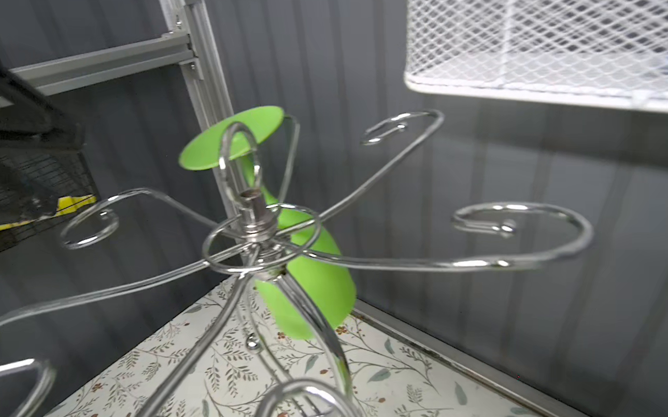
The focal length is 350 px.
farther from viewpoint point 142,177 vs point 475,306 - point 142,177
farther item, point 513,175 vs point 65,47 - point 65,47
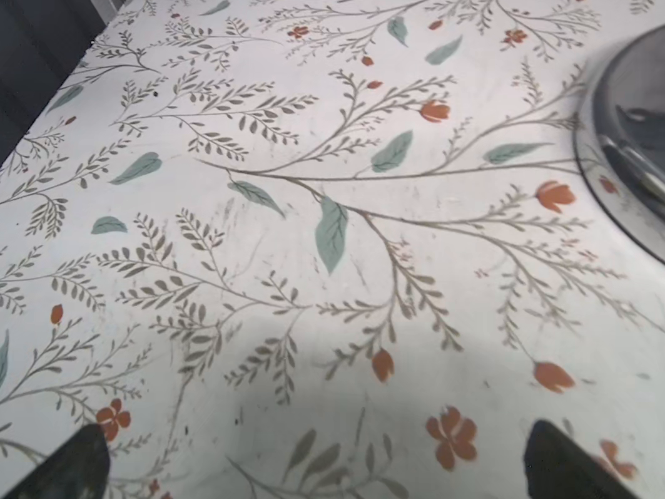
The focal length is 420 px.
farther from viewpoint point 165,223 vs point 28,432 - point 165,223
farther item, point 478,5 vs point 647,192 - point 478,5
